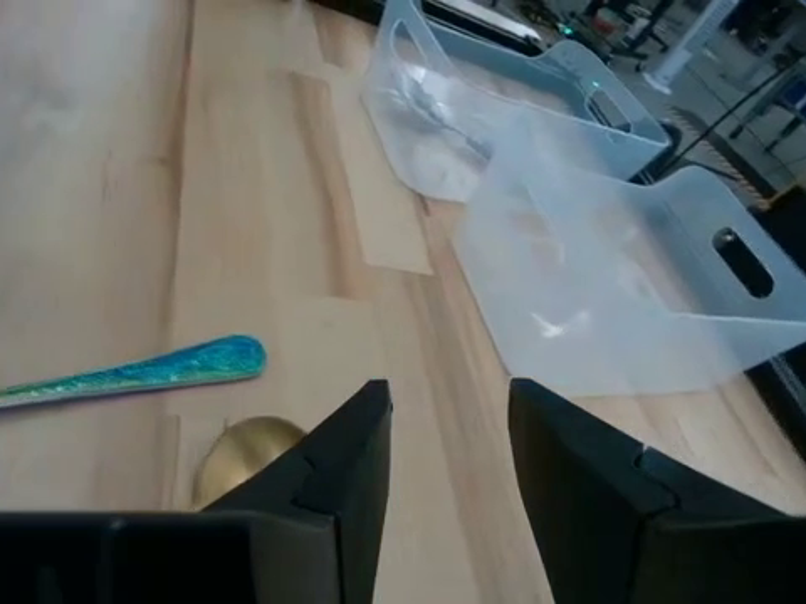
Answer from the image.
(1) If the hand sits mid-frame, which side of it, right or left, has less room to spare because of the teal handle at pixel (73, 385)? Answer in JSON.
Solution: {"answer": "left"}
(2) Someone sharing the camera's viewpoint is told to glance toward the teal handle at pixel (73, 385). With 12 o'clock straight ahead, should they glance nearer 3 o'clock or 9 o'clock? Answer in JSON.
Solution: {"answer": "9 o'clock"}
